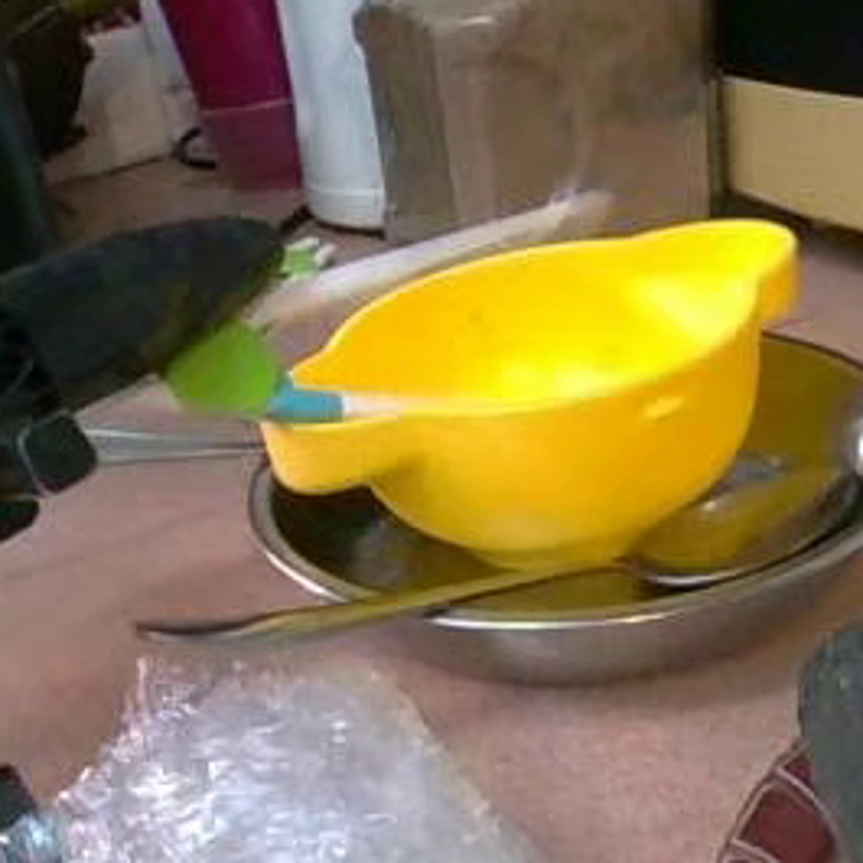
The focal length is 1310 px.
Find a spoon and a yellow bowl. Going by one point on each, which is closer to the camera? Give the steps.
Spoon: at (747, 525), depth ≈ 29.6 cm
Yellow bowl: at (581, 408), depth ≈ 26.7 cm
Compare the depths: 26.7 < 29.6
Answer: yellow bowl
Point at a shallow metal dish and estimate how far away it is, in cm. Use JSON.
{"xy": [825, 408], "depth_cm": 31.3}
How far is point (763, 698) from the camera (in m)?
0.27
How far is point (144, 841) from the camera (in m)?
0.22
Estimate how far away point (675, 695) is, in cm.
27.2
